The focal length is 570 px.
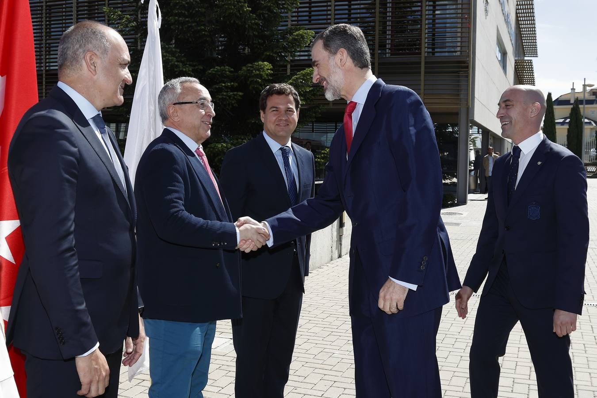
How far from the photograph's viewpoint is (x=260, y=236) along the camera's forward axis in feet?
10.9

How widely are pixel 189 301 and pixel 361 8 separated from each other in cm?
1995

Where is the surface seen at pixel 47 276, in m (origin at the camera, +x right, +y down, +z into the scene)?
(-0.89, 0.27, 2.01)

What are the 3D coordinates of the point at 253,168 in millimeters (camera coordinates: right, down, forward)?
(-300, -203, 3797)

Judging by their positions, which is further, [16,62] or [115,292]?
[16,62]

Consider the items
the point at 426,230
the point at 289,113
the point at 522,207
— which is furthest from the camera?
the point at 289,113

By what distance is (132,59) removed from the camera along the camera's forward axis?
51.2ft

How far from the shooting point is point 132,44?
1905 centimetres

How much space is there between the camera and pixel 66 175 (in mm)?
2053

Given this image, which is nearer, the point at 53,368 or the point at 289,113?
the point at 53,368

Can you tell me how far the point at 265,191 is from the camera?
382cm

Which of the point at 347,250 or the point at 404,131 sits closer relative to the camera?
the point at 404,131

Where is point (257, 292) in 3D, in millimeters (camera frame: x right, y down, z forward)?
(-258, 587, 3580)

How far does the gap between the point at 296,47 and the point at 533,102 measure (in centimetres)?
1246

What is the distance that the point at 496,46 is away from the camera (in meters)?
29.3

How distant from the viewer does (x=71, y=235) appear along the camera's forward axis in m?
2.06

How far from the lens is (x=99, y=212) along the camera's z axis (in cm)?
224

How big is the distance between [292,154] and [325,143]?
19.5 meters

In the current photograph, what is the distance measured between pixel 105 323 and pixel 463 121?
21.1 m

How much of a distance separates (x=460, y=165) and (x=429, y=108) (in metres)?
2.85

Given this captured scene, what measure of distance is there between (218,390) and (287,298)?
1108 millimetres

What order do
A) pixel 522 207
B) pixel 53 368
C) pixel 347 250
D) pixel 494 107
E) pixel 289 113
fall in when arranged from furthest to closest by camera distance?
pixel 494 107, pixel 347 250, pixel 289 113, pixel 522 207, pixel 53 368

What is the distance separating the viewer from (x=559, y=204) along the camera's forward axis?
3117 mm
